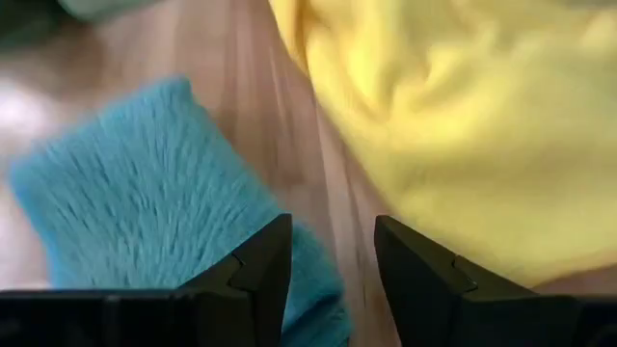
- Suppose the image is cut in two down the middle and only the left piece is saved. Is the part of the yellow towel at (453, 125) in the saved piece?
A: no B: yes
- A
- If you kept only the pixel columns with index above width / 2, would the part of the yellow towel at (453, 125) still be visible?
A: yes B: no
- A
